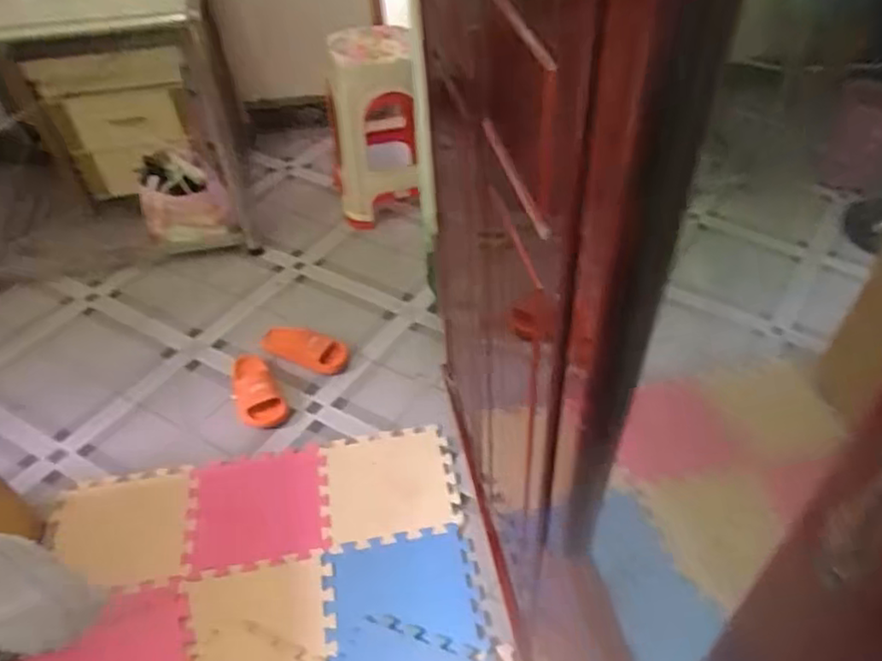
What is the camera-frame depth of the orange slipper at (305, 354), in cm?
163.3
